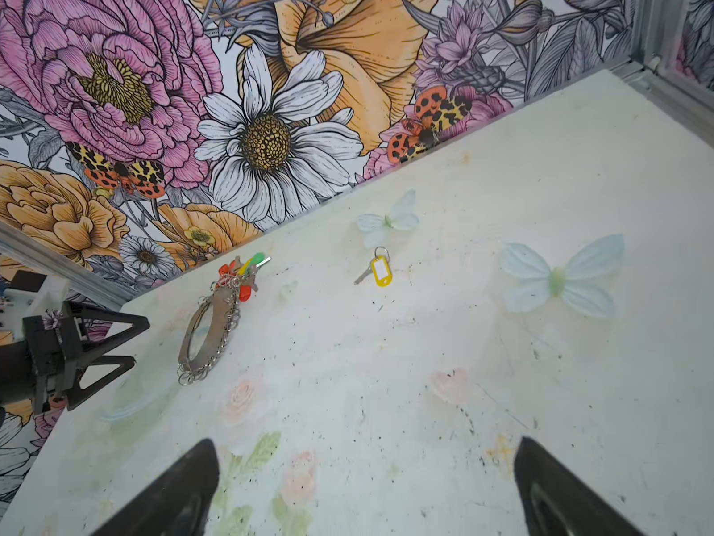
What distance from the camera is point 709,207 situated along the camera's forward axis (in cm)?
25.6

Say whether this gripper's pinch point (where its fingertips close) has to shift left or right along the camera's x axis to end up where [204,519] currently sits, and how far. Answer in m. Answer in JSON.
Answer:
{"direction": "left", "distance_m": 0.043}

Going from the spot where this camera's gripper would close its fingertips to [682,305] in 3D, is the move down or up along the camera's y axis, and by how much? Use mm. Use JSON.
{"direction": "up", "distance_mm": 28}

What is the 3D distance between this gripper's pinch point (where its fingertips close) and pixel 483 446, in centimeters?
19.6

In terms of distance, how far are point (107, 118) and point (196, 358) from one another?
40.3 centimetres

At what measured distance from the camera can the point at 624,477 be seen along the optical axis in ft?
0.62

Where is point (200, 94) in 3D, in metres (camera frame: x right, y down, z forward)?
(-0.246, -0.256, 0.494)

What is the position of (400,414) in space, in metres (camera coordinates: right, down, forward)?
(0.042, 0.134, 0.286)

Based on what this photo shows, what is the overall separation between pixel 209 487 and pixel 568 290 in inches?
12.14

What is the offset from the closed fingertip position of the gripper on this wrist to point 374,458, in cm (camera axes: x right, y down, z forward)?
(1.5, 11.3, 18.2)

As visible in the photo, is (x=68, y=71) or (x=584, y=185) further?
(x=68, y=71)

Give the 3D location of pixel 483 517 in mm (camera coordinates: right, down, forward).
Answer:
(94, 173, 211)

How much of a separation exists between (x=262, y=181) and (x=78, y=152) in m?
0.32

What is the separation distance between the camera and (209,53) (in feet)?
1.49

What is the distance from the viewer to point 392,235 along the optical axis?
17.26 inches

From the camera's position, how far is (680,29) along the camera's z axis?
1.275 feet

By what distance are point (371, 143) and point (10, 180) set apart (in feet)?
2.30

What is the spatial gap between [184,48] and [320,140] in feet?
0.72

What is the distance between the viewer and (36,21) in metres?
0.44

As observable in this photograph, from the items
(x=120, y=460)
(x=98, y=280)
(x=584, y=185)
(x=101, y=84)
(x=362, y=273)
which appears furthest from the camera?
(x=98, y=280)

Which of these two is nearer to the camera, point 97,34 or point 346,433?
point 346,433

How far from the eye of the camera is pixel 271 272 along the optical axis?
1.783 feet

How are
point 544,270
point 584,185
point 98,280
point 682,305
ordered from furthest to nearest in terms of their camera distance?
point 98,280 → point 584,185 → point 544,270 → point 682,305

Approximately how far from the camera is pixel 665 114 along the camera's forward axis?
331 millimetres

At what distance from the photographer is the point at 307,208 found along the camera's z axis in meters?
0.65

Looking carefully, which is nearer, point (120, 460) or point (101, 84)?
point (120, 460)

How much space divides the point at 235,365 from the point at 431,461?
0.32 metres
